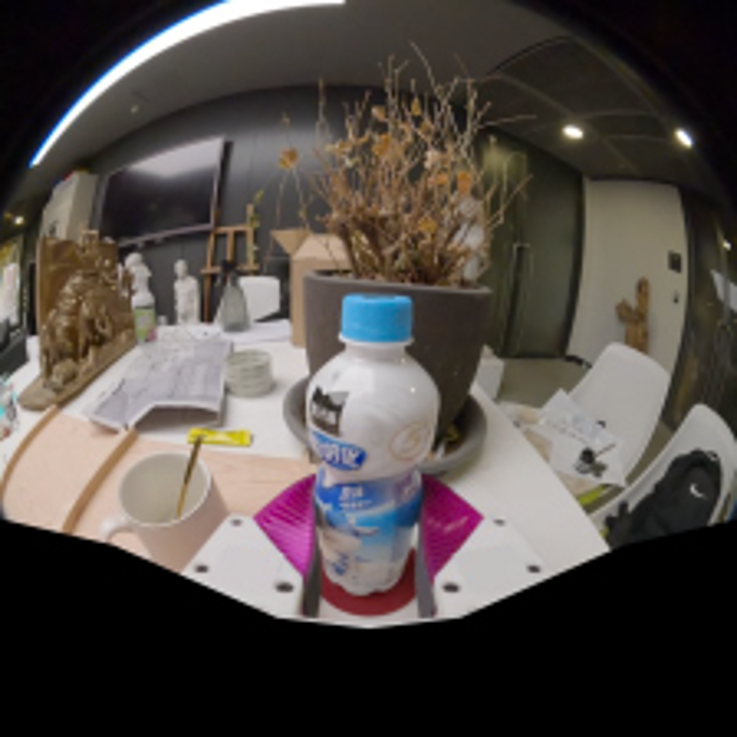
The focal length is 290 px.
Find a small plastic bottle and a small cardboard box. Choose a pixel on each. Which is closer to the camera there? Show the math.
Small plastic bottle: pixel (373, 409), depth ≈ 9.6 cm
Small cardboard box: pixel (320, 251), depth ≈ 61.3 cm
Depths: 9.6 < 61.3
Closer: small plastic bottle
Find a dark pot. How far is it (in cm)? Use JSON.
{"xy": [452, 327], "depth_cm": 26.0}
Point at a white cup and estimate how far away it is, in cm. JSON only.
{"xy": [149, 488], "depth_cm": 17.0}
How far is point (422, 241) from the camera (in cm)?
28.5
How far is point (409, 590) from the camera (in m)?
0.17
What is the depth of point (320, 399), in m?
0.10
